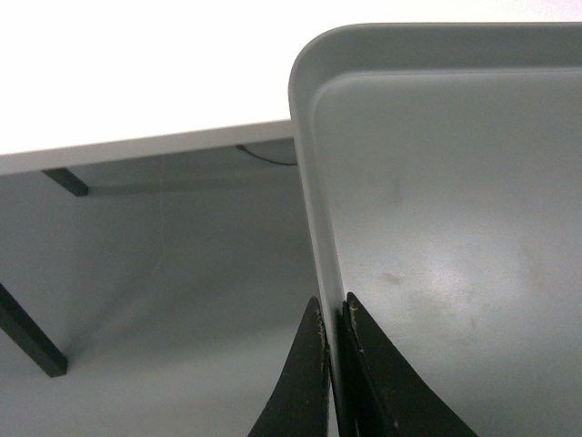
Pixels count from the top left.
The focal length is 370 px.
Prompt: Find the depth of point 383,266. In millimeters, please. Tell me briefly.
Response: 110 millimetres.

Prompt: What is the depth value of point 326,308 in millimeters? Tell me briefly.
Response: 90 millimetres.

Prompt: Which sits further from the lens, point 324,187 or point 341,347? Tell me briefly.
Response: Point 324,187, by depth.

Prompt: What's the range from the camera to point 564,208 in millimeters? Answer in a sentence.
Response: Point 564,208 sits about 123 millimetres away.

Prompt: Okay, how far behind point 327,381 does point 42,352 sit in millimeters? Answer in a sentence.
Response: I'd say 737 millimetres.

